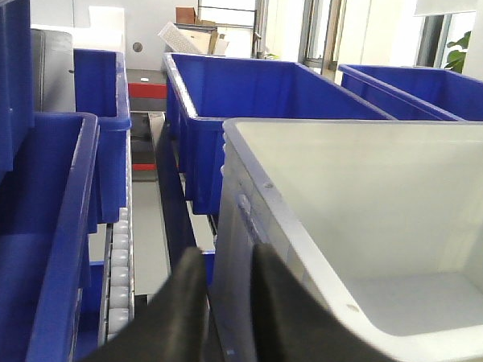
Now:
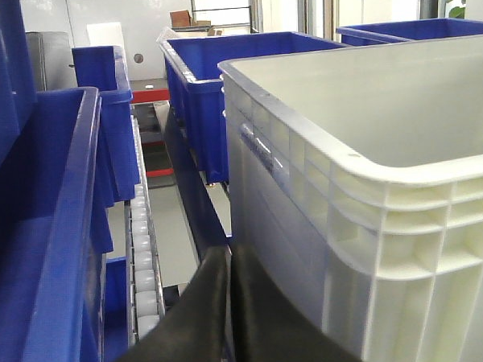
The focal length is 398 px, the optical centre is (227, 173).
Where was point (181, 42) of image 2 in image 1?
[185, 58]
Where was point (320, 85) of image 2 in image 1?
[320, 153]
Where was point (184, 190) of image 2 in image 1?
[169, 219]
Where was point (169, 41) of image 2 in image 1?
[173, 55]
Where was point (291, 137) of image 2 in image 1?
[290, 251]
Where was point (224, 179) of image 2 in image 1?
[211, 212]
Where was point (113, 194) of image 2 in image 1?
[98, 219]
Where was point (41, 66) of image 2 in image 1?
[40, 70]
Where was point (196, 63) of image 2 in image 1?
[196, 84]
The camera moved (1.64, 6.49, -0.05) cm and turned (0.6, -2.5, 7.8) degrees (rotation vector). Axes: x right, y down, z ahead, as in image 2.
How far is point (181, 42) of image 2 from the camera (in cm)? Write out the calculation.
Match in image 1: (185, 58)
Lens distortion: small
Corrected for the turn = (185, 58) rotated by (-0.6, 2.5, -7.8) degrees = (188, 69)
Disparity in y = 69 − 42 = 27 px
Pixels from centre = 69 − 173 = -104 px
Depth = (focal length × move down − pixels from centre × move ahead) ÷ disparity = (398 × 6.49 − (-104) × (-0.05)) ÷ 27 = (2583.02 − 5.2) ÷ 27 = 2577.82 ÷ 27 = 95.5 cm
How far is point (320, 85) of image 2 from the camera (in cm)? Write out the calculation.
Match in image 1: (320, 153)
Lens distortion: small
Corrected for the turn = (320, 153) rotated by (-0.6, 2.5, -7.8) degrees = (335, 143)
Disparity in y = 143 − 85 = 58 px
Pixels from centre = 143 − 173 = -30 px
Depth = (focal length × move down − pixels from centre × move ahead) ÷ disparity = (398 × 6.49 − (-30) × (-0.05)) ÷ 58 = (2583.02 − 1.5) ÷ 58 = 2581.52 ÷ 58 = 44.5 cm
